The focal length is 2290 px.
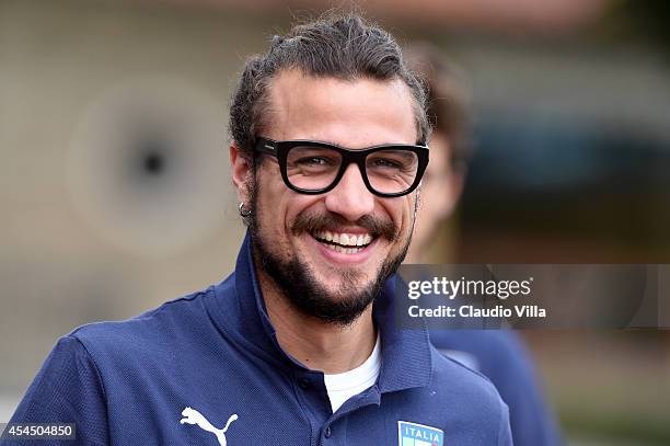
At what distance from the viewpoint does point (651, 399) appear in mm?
22844

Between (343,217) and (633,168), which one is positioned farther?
(633,168)

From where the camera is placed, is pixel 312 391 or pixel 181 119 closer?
pixel 312 391

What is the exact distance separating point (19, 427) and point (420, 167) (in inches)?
43.1

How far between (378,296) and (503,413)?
0.43m

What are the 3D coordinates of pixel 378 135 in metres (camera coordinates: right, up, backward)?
(0.10, 0.19, -5.09)

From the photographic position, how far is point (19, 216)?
16.5 m

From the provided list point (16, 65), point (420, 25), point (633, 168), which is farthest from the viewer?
point (633, 168)

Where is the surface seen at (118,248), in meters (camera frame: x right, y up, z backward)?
(-1.60, -0.19, -16.92)

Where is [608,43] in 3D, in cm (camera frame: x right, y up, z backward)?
(261, 172, -2184)

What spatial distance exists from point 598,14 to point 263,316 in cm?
1628

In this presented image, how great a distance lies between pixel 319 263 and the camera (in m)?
5.10

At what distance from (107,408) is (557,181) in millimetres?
17776

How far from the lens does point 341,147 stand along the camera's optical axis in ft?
16.3

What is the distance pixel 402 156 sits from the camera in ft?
16.9

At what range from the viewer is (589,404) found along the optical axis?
2208 centimetres

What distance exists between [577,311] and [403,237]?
6.02 ft

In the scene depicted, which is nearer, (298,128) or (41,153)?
(298,128)

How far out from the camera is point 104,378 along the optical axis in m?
4.84

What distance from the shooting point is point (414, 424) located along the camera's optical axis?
5316 millimetres

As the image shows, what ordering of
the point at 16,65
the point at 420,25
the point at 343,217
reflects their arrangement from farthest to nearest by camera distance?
1. the point at 420,25
2. the point at 16,65
3. the point at 343,217

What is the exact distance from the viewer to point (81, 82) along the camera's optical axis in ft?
55.4

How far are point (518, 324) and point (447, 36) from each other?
13.5 m
